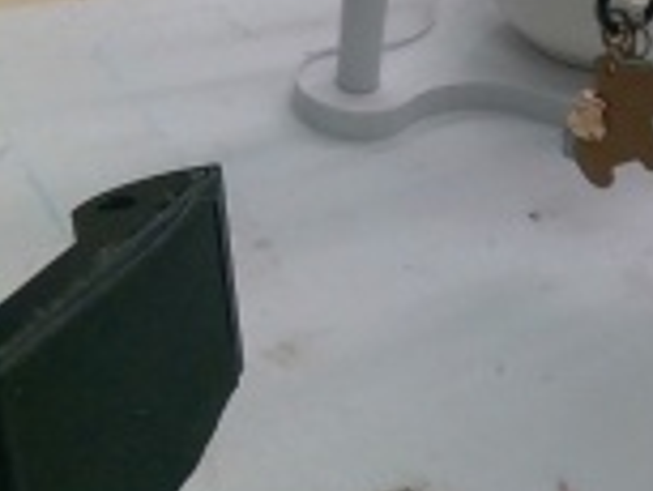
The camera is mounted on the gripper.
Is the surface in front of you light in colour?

Yes, the surface is whitish.

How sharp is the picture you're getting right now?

It's rather blurry and low in detail, though the main shapes are still clear.

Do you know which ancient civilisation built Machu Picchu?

The Inca

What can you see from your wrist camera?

I can see a dark gripper-like part, a grey curved base with an upright post, a brown charm with a dark ring, and part of a pale rounded object, all over a whitish surface with a few specks.

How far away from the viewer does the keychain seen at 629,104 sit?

12 inches

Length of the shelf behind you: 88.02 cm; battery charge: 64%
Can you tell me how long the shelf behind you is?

88.02 cm

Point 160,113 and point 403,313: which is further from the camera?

Point 160,113

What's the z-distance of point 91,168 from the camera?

16 inches

